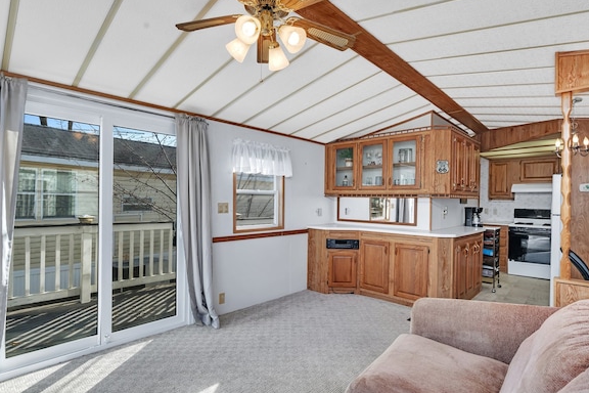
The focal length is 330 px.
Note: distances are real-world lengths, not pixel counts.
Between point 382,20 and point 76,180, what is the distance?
2.68 meters

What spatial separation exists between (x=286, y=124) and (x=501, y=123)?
3078 millimetres

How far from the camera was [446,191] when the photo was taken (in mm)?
4044

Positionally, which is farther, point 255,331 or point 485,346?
point 255,331

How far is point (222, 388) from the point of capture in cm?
227

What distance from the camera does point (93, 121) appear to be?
2.76 meters

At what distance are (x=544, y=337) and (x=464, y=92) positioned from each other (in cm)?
278

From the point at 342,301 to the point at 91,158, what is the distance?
324 centimetres

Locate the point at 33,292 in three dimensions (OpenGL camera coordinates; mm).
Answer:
(-2330, -853, -2847)

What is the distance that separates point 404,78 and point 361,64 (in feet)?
1.66

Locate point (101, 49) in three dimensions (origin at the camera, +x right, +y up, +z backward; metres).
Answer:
(-1.29, 0.98, -2.14)

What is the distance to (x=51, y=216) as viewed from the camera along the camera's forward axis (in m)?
2.70

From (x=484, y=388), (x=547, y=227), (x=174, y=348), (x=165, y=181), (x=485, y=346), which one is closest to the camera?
(x=484, y=388)

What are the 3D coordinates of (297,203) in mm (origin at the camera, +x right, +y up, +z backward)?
(31, -95, -4621)

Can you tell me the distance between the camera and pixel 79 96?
2596mm

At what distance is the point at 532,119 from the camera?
4.37 metres

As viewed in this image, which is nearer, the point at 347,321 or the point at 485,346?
the point at 485,346

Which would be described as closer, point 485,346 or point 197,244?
point 485,346

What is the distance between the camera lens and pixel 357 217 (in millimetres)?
5034

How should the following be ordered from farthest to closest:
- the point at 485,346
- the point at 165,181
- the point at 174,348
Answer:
the point at 165,181 > the point at 174,348 > the point at 485,346

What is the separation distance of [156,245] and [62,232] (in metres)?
1.00

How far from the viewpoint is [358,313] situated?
379cm

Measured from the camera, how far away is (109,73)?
2.42 meters
